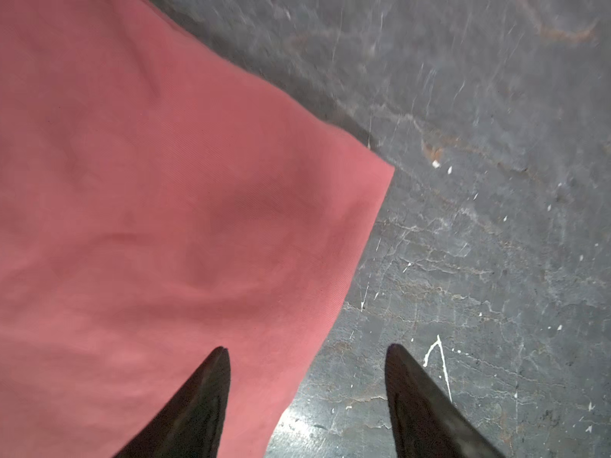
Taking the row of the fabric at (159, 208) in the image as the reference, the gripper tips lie below it.
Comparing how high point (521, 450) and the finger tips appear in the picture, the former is lower.
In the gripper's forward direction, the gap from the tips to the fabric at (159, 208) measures 0.064 meters.
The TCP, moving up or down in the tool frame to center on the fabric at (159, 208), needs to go 0.031 meters up.
